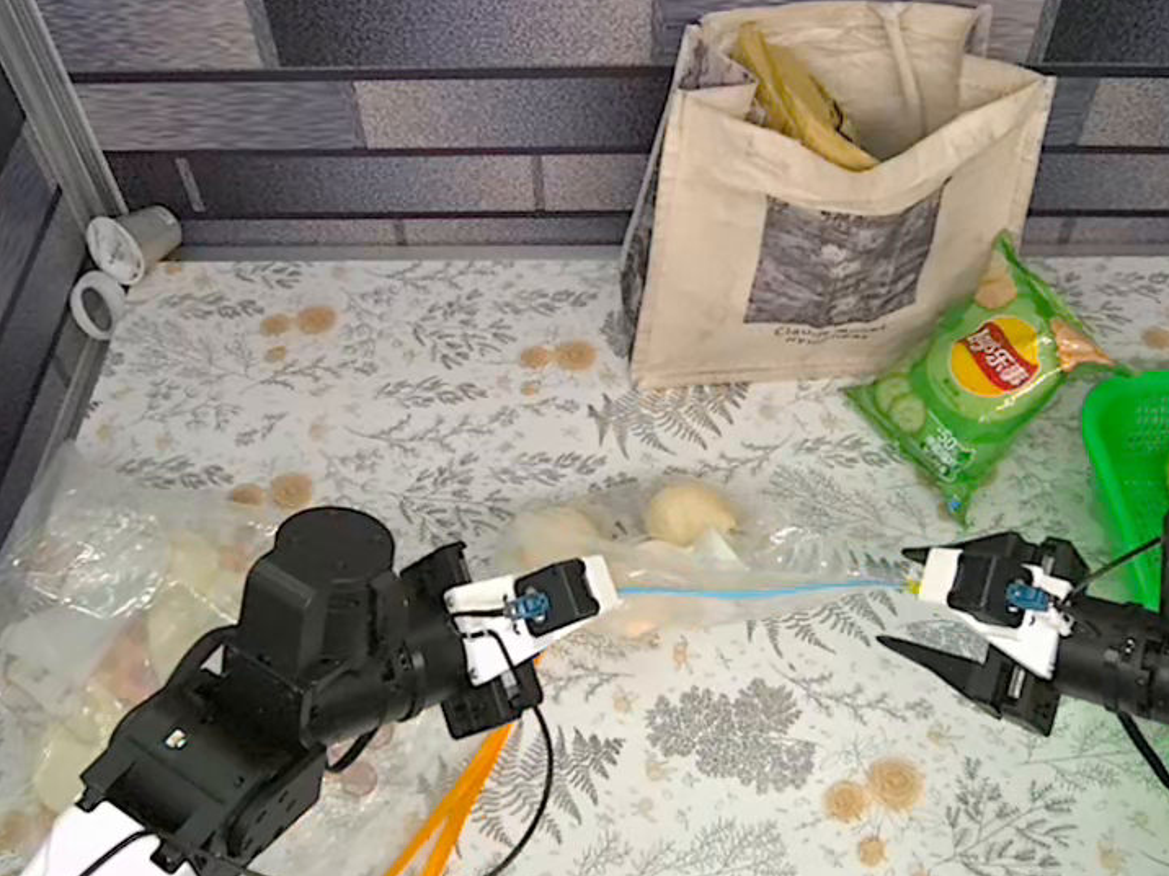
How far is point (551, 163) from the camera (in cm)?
119.6
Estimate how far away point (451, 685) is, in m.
0.631
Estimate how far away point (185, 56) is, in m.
1.087
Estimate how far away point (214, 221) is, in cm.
124.4
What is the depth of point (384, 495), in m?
1.051
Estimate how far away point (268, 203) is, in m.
1.228
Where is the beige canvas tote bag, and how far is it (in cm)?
(810, 191), 91.1 cm
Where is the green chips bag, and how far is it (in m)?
(951, 408), 1.014 m
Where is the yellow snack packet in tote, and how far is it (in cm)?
(791, 95), 96.9 cm
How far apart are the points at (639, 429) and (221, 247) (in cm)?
51.8
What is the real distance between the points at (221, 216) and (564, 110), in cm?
38.7
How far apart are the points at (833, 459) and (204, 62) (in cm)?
68.4
